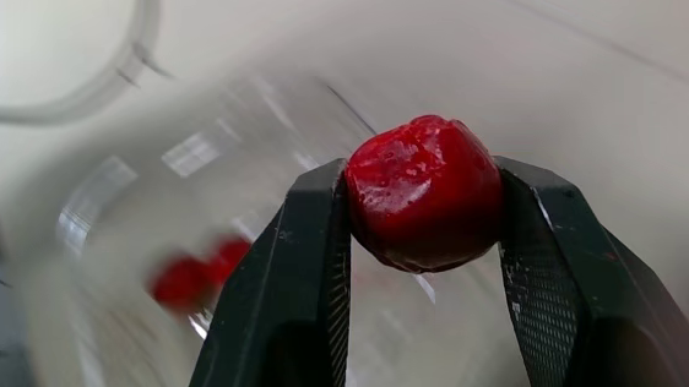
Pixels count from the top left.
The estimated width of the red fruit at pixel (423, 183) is 2.6 cm.
